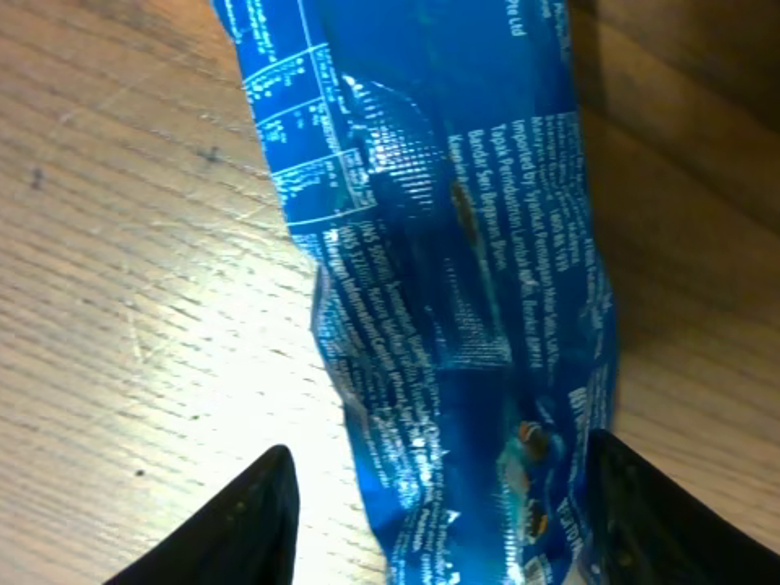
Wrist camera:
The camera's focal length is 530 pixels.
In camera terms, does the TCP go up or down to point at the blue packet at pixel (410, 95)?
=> up
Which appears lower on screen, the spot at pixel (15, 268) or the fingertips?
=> the fingertips
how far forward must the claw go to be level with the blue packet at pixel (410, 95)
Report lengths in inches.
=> 0.4
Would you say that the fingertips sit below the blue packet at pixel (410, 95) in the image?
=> yes
